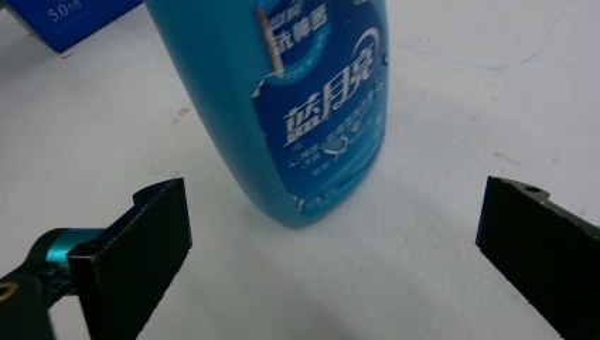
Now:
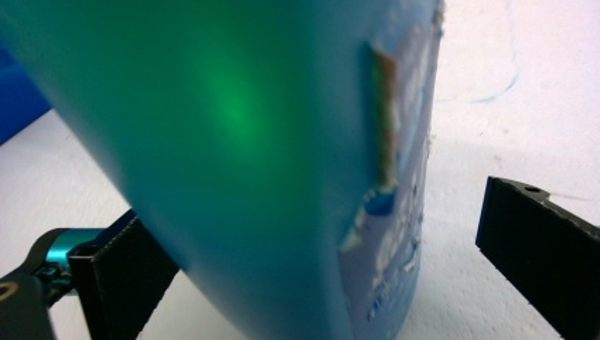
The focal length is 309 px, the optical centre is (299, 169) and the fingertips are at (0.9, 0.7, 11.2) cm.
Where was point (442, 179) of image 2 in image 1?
[419, 124]
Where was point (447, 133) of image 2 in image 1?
[445, 90]
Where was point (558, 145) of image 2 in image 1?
[531, 120]
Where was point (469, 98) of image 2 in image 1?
[481, 63]
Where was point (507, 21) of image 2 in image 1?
out of view
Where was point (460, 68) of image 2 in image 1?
[491, 34]
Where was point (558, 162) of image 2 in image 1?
[521, 133]
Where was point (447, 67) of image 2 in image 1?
[479, 30]
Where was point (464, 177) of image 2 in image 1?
[437, 127]
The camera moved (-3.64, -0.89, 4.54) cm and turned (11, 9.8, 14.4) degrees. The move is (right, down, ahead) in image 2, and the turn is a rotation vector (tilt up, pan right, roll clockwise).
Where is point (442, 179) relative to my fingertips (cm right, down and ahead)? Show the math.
In image 1: (419, 124)
Lens distortion: small
Without the rotation = (419, 124) rotated by (-11, -9.8, -14.4) degrees = (354, 164)
Parallax in x = 354 - 442 = -88 px
Pixels from centre = 354 - 299 = 55 px
Depth = (focal length · move right - pixels from centre · move ahead) / parallax = (309 · (-3.64) - 55 · 4.54) / (-88) = (-1124.76 - 249.7) / (-88) = -1374.46 / (-88) = 15.6 cm
Right of the camera = (x - centre x) · depth / focal length = (442 - 299) · 15.6 / 309 = 7.2 cm
Down from the camera = (y - centre y) · depth / focal length = (179 - 169) · 15.6 / 309 = 0.5 cm
From the fingertips = (right, down, depth) - fingertips = (7.2, 0.5, 15.6) - (0.9, 0.7, 11.2) = (6.3, -0.2, 4.4) cm
If I closed now, would that point be between the fingertips? no
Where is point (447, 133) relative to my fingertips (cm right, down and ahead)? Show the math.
In image 1: (445, 90)
Lens distortion: small
Without the rotation = (445, 90) rotated by (-11, -9.8, -14.4) degrees = (366, 129)
Parallax in x = 366 - 447 = -81 px
Pixels from centre = 366 - 299 = 67 px
Depth = (focal length · move right - pixels from centre · move ahead) / parallax = (309 · (-3.64) - 67 · 4.54) / (-81) = (-1124.76 - 304.18) / (-81) = -1428.94 / (-81) = 17.6 cm
Right of the camera = (x - centre x) · depth / focal length = (447 - 299) · 17.6 / 309 = 8.4 cm
Down from the camera = (y - centre y) · depth / focal length = (133 - 169) · 17.6 / 309 = -2.1 cm
From the fingertips = (right, down, depth) - fingertips = (8.4, -2.1, 17.6) - (0.9, 0.7, 11.2) = (7.5, -2.8, 6.4) cm
If I closed now, would that point be between the fingertips? no
